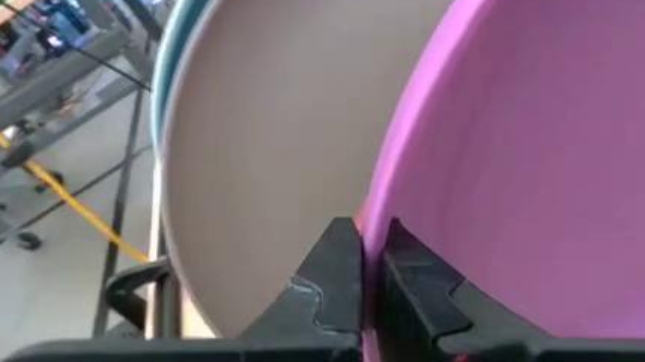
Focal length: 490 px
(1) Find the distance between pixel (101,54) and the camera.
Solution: Approx. 2024 millimetres.
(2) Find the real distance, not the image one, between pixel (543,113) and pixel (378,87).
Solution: Approx. 105 millimetres.
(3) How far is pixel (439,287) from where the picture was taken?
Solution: Approx. 73 millimetres.
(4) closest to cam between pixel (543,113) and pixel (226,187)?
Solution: Pixel (543,113).
